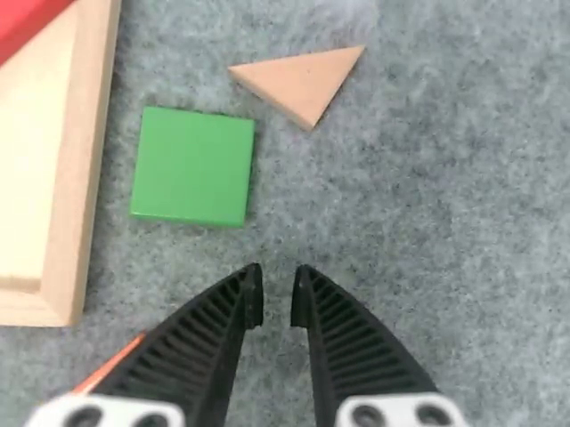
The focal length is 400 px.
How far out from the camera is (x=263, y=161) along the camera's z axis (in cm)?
13.4

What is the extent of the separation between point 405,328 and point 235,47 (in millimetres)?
111

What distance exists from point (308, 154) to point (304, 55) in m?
0.032

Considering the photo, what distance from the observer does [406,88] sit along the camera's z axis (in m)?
0.143

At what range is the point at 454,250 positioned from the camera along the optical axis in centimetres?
14.0

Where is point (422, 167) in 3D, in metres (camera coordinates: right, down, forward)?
(0.045, -0.016, 0.141)

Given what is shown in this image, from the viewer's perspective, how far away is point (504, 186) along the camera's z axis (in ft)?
0.475

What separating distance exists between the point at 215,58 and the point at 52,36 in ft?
0.165

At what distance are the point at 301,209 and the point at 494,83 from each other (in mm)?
86

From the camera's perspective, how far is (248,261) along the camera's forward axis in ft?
0.429

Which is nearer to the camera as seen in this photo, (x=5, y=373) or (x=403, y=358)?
(x=403, y=358)

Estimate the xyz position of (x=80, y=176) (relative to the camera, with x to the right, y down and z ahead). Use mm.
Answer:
(-63, -11, 119)

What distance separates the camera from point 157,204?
4.73 inches

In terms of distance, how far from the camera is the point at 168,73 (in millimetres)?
132

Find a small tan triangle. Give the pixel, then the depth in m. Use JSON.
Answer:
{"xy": [302, 79], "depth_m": 0.130}

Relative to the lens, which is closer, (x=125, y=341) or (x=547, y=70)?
(x=125, y=341)

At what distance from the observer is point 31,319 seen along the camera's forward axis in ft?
0.375
